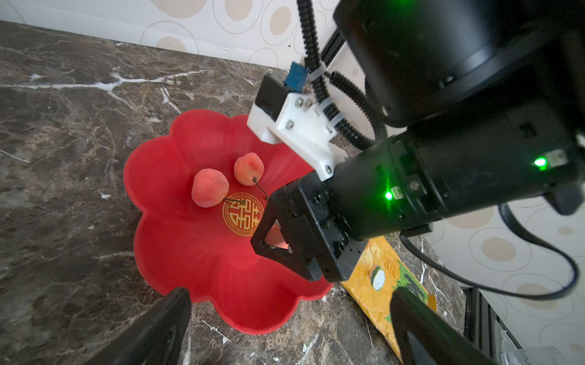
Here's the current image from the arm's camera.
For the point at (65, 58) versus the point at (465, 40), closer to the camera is the point at (465, 40).
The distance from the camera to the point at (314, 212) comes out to 5 in.
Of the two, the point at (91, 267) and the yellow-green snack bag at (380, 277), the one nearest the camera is the point at (91, 267).
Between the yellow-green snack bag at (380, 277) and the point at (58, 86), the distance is 19 in.
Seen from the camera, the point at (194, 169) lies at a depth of 10 in.
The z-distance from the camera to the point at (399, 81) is 4 in.
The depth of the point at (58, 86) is 9 in.
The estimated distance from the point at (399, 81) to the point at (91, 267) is 10 in.
